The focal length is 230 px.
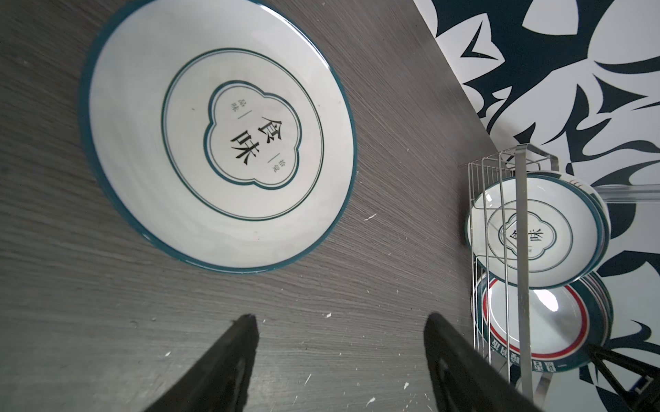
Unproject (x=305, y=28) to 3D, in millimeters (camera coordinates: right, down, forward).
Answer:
(-24, -169, 229)

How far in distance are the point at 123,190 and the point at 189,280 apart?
0.239ft

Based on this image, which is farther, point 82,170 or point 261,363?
point 261,363

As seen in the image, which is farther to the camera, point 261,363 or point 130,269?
point 261,363

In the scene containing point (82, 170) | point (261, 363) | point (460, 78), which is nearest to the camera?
point (82, 170)

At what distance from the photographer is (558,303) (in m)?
0.432

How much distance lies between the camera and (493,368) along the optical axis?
0.201ft

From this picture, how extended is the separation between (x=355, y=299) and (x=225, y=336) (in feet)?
0.695

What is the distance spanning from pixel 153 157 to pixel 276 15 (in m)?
0.136

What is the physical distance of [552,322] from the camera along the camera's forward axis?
44.2 centimetres

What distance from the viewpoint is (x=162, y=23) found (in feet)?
0.463

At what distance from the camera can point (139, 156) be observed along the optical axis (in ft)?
0.472

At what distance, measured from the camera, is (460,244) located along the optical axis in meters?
0.449

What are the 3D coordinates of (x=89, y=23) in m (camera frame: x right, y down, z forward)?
(-0.143, -0.102, 0.139)

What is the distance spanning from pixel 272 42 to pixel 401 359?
0.390 meters

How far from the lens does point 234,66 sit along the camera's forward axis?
0.572ft

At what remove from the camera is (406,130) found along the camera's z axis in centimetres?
33.8
